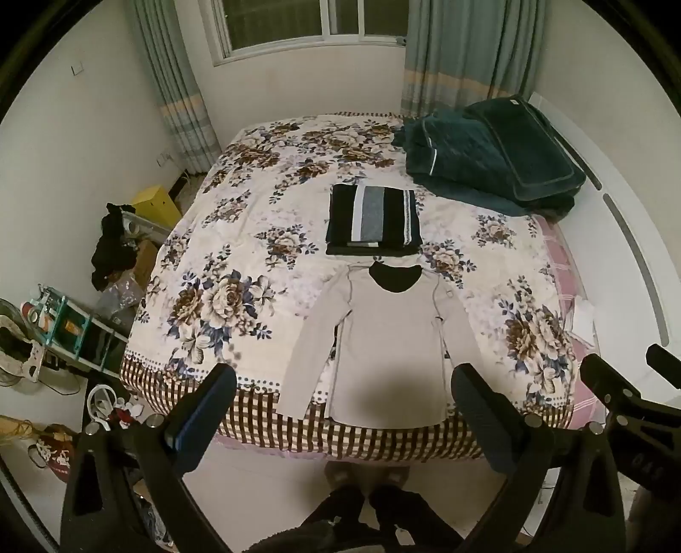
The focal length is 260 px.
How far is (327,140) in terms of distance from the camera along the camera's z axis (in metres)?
1.223

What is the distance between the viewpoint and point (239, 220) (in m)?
0.973

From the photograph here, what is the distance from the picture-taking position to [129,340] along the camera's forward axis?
29.73 inches

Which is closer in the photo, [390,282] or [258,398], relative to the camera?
[258,398]

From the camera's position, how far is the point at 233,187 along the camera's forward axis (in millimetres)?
1099

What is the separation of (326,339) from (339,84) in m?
1.625

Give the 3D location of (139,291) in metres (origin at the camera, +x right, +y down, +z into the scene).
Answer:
(-1.162, 0.016, 1.173)

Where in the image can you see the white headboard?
[630,255]

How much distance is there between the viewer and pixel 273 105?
59.47 inches

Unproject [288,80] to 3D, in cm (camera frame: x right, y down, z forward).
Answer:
(-36.1, -141.1, 133.7)

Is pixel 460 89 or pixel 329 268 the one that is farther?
pixel 460 89

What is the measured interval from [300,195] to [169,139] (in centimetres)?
166.7

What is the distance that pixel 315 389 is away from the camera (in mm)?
651

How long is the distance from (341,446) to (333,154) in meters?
1.196

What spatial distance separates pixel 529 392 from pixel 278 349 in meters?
0.774

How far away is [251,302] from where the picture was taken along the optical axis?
79.1 centimetres

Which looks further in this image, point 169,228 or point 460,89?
point 169,228

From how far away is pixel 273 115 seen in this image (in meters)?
1.586
